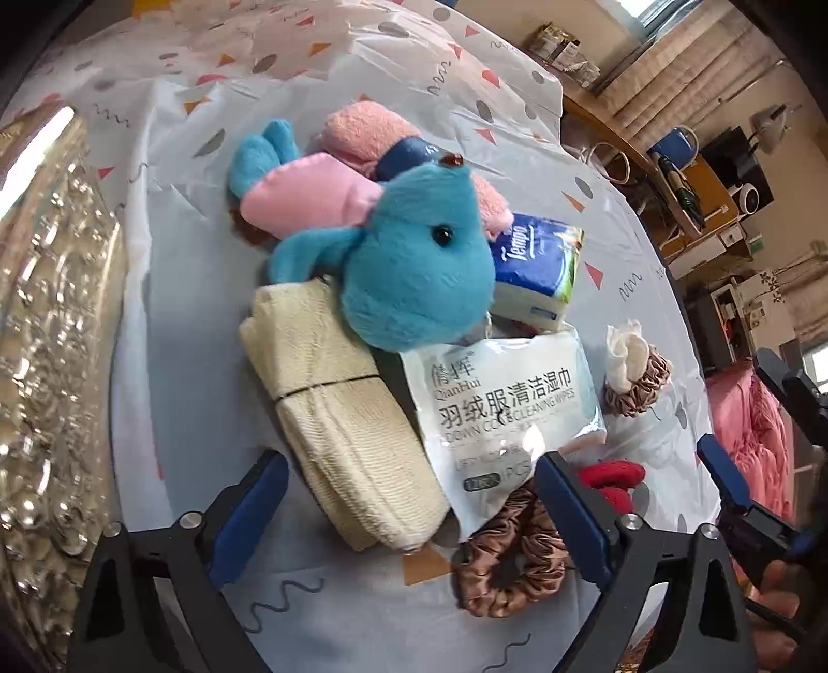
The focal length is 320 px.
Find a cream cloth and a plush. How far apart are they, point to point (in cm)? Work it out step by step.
Cream cloth: at (360, 454), depth ~ 10.4 cm
Plush: at (415, 272), depth ~ 10.2 cm
Difference across the image ~ 6.4 cm
Depth difference = 10.4 - 10.2 = 0.2 cm
Straight-line distance = sqrt(difference across the image**2 + depth difference**2) = sqrt(6.4**2 + 0.2**2) = 6.4 cm
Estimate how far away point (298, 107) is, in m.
0.147
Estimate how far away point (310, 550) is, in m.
0.105
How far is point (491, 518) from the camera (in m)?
0.123
